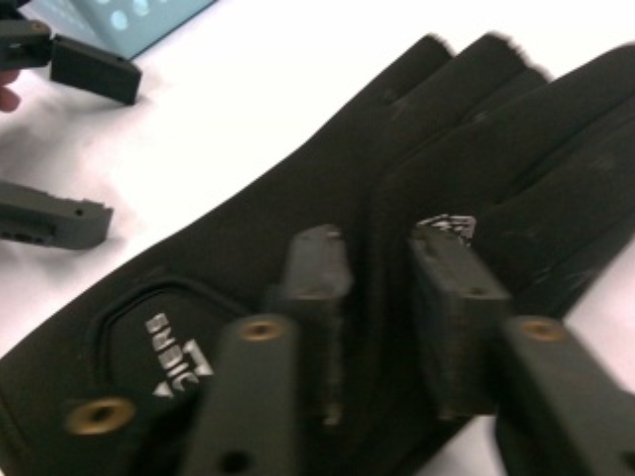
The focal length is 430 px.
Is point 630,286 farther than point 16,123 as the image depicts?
No

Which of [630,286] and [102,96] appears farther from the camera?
[102,96]

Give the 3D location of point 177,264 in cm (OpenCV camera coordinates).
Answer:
(-3.9, 0.8, 12.3)

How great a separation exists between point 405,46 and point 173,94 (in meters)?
0.123

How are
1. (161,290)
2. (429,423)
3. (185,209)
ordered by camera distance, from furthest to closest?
(185,209), (161,290), (429,423)

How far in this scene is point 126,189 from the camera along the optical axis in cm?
20.2

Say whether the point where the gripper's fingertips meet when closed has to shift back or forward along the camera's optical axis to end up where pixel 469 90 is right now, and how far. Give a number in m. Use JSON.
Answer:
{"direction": "forward", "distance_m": 0.025}

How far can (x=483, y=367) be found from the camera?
0.072 meters

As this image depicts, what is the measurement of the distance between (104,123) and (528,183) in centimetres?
21.4

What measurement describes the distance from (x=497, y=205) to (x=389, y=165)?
0.124 feet

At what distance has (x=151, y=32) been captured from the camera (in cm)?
26.0

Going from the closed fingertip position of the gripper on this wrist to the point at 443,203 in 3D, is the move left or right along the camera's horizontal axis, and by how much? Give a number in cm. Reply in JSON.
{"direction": "right", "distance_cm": 1.9}

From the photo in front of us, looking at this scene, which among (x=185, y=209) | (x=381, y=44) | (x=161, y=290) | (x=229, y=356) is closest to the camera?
(x=229, y=356)

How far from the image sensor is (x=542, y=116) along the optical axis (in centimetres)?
11.1

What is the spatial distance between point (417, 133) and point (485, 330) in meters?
0.079

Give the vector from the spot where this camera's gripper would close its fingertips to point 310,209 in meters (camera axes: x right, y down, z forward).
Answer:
(-0.016, -0.015, 0.019)

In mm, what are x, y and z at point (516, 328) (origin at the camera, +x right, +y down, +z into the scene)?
(32, 15, 68)

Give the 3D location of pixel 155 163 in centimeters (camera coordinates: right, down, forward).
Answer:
(-7.6, -3.5, 20.6)

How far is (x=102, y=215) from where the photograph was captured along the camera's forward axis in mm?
169

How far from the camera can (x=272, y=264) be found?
11.9 centimetres

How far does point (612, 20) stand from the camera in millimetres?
182

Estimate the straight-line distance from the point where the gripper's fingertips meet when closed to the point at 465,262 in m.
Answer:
0.032

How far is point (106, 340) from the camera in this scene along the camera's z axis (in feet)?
0.333

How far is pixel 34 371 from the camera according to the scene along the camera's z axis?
0.100m

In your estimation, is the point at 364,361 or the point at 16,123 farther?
the point at 16,123

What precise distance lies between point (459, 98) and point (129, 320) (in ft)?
0.378

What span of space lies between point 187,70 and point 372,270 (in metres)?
0.190
